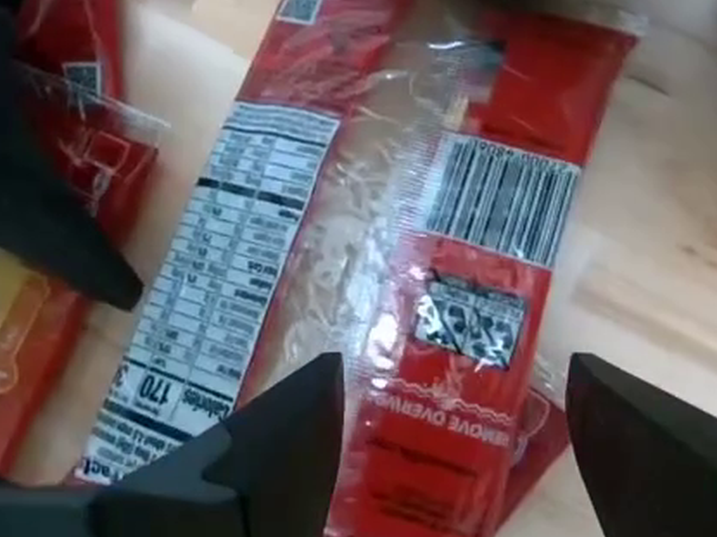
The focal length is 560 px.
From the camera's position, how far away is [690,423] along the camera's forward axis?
0.071 meters

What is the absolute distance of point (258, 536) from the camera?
0.062 metres

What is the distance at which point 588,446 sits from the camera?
9.1cm

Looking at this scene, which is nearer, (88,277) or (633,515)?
(633,515)

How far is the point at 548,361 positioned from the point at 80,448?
0.426ft

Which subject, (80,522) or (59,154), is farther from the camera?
(59,154)

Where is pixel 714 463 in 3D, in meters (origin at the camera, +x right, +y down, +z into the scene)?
(0.041, 0.022, 0.060)

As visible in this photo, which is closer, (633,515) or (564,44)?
(633,515)

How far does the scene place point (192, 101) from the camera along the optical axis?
17.7 cm

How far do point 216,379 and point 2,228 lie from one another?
7.8cm

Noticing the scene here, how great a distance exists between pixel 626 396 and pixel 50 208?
14.7cm

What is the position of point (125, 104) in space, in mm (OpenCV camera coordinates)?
(-73, -51, 182)

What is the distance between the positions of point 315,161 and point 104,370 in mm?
88

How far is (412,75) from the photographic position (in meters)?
0.137

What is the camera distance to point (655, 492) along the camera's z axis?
0.071 metres

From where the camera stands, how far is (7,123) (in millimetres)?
149

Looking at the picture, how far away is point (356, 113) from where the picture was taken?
0.137 metres

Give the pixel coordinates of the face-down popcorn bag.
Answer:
(374, 254)
